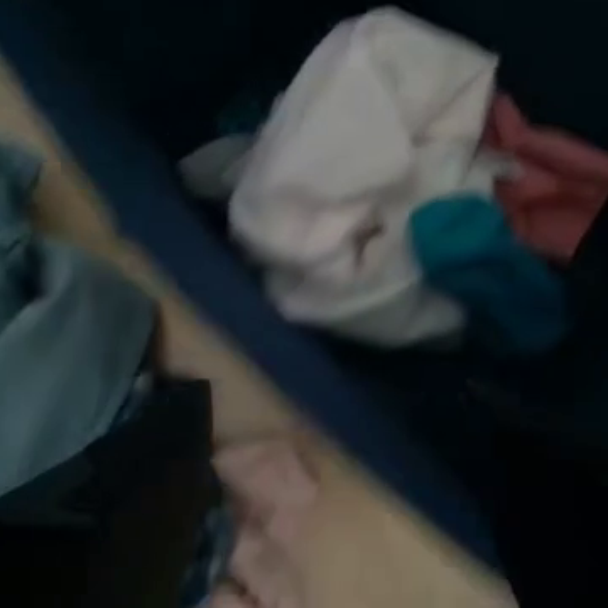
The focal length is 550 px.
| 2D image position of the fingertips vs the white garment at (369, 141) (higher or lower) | lower |
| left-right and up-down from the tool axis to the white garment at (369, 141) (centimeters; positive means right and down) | (+3.8, -3.5) |
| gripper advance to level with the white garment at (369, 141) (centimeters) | 22.2 |
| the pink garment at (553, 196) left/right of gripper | right |
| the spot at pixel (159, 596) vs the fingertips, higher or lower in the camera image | lower |
